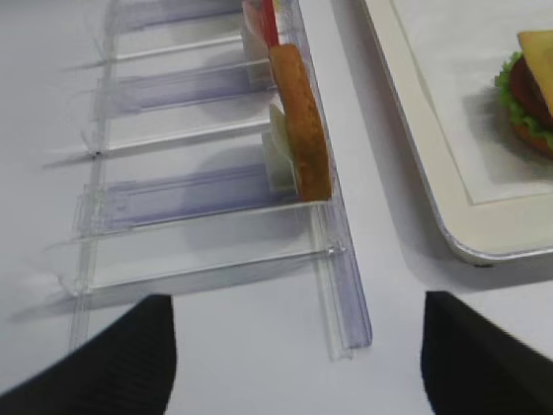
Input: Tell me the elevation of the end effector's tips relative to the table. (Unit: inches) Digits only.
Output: 6.5
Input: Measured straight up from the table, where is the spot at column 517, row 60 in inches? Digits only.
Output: 1.2
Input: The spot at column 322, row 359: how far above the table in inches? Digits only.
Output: 0.0
